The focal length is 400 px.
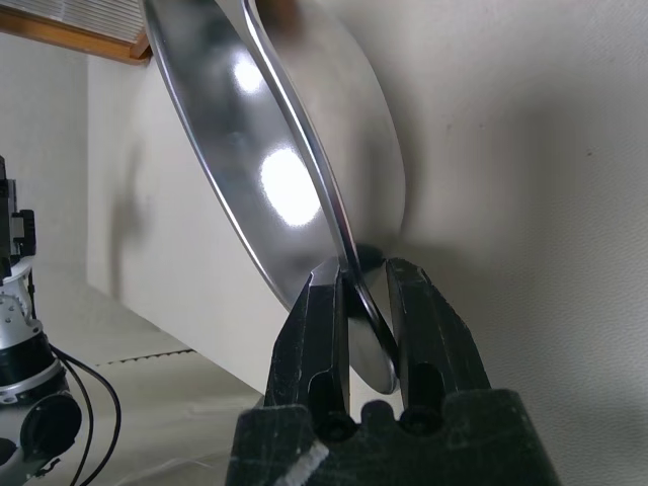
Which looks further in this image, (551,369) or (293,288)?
(293,288)

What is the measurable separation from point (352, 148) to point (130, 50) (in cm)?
40.4

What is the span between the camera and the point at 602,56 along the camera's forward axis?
89 mm

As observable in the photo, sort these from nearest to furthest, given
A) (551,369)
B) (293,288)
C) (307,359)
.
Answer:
(307,359), (551,369), (293,288)

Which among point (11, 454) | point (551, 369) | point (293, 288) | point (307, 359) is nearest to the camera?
point (307, 359)

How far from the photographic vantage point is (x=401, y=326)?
0.079m

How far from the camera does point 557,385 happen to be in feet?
0.314

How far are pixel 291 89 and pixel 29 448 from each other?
42.5cm

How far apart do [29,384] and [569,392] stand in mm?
418

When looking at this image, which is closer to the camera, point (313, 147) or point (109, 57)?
point (313, 147)

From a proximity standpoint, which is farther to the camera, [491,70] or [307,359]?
[491,70]

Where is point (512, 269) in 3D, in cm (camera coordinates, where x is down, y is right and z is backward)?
(0.7, 5.1, -10.5)

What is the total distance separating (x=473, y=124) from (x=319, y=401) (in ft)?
0.291

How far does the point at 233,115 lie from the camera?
0.181 m

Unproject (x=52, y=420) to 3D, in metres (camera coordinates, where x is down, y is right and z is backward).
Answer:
(0.162, -0.247, -0.353)

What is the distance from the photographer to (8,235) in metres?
0.322

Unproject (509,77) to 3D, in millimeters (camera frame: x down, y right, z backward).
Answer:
(-45, 50, -106)

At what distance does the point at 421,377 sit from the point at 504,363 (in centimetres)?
4.8

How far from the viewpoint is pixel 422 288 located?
0.277 feet

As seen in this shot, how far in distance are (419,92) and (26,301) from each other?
0.385 metres

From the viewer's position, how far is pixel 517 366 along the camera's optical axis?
0.103 m

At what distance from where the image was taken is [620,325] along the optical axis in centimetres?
8.7

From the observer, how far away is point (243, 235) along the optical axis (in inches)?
7.26
